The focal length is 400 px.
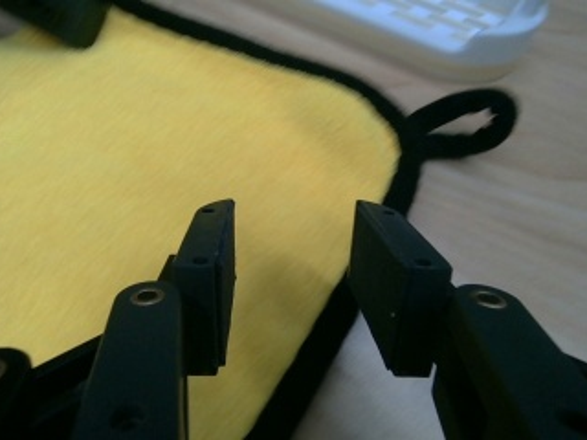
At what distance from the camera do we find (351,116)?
0.157m

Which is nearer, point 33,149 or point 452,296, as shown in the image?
point 452,296

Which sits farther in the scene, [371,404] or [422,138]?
[422,138]

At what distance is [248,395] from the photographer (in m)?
0.108

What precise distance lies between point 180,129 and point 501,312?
12.7 centimetres

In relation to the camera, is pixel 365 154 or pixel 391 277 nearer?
pixel 391 277

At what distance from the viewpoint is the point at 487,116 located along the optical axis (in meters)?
0.185

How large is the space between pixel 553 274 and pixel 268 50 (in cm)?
14.2

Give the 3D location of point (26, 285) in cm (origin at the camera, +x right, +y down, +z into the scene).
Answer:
(-8.2, 2.0, 11.5)

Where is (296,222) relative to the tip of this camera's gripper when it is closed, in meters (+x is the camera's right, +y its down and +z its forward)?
(0.001, -0.008, 0.024)

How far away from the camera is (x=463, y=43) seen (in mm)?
186

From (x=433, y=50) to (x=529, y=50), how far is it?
0.066 meters

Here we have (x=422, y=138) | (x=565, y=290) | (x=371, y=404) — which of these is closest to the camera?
(x=371, y=404)

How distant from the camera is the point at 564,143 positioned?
0.586ft

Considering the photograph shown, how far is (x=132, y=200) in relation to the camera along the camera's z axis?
135 mm

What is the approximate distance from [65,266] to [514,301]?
12.0cm

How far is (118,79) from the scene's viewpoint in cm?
16.3

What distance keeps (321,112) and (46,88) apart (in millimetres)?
113

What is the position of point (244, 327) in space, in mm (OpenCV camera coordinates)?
(-15, 32, 117)

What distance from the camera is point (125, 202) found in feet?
0.441

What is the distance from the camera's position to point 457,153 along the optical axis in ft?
0.551

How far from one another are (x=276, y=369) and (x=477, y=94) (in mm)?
138

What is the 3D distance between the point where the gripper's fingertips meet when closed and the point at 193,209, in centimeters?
4.3

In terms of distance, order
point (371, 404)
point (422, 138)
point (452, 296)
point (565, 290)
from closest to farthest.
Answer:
point (452, 296) < point (371, 404) < point (565, 290) < point (422, 138)

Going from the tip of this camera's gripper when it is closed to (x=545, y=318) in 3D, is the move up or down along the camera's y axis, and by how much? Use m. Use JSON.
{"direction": "down", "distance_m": 0.023}

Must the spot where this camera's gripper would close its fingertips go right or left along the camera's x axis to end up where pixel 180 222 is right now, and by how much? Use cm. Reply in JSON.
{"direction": "left", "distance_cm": 3.8}

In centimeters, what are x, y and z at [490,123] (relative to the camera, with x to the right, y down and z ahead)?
(8.1, -4.0, 17.1)
